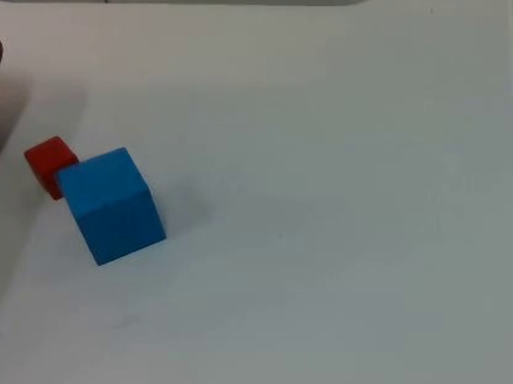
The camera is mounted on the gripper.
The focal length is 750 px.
> If we moved the small blue block at column 106, row 191 instead of the camera, which way sideways would it need to go to be horizontally centred in the photo?
Right
> Tell me: right or left, which way does the small red cube at column 48, row 156 have to move to be centred across the width of the photo?
Right
> Check this for me: is the small blue block at column 106, row 191 wider than 10 cm? Answer yes or no.
No
